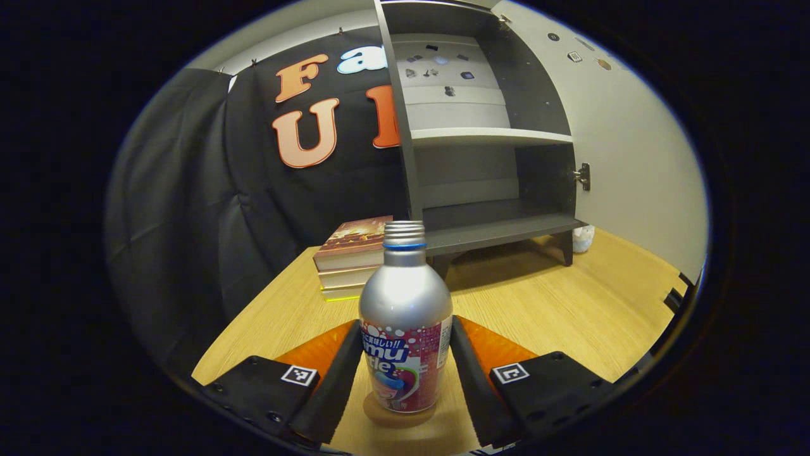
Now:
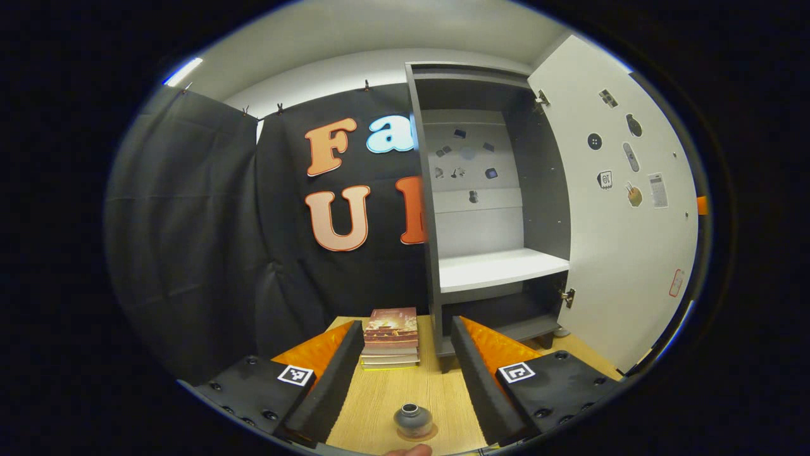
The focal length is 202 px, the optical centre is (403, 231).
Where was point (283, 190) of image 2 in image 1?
[251, 124]
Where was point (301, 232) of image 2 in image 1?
[269, 161]
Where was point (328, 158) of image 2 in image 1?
[298, 84]
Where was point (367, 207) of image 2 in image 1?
[336, 116]
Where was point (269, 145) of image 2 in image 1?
[240, 91]
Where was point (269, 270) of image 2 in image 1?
[235, 204]
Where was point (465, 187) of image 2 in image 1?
[440, 84]
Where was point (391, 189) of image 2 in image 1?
[361, 98]
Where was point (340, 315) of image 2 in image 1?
[310, 245]
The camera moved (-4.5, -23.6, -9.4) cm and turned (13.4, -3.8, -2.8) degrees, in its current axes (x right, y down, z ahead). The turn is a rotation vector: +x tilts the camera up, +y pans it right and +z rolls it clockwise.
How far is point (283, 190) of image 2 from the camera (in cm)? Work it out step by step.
Same point in image 1: (251, 124)
Lens distortion: too large to triangulate
Depth ~ 91.6 cm
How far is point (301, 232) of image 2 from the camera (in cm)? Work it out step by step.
Same point in image 1: (269, 161)
Lens distortion: too large to triangulate
Depth ~ 94.6 cm
